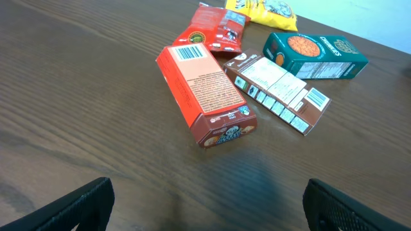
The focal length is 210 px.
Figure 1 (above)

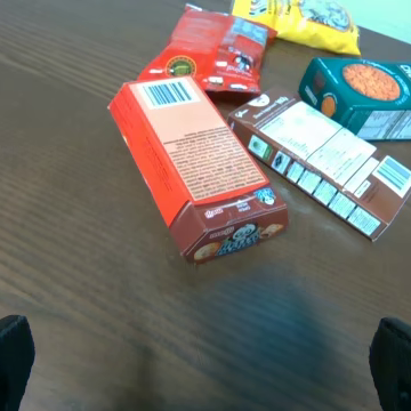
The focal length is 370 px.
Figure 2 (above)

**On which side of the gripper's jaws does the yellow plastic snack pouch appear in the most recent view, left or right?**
right

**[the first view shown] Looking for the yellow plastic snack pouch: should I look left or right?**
right

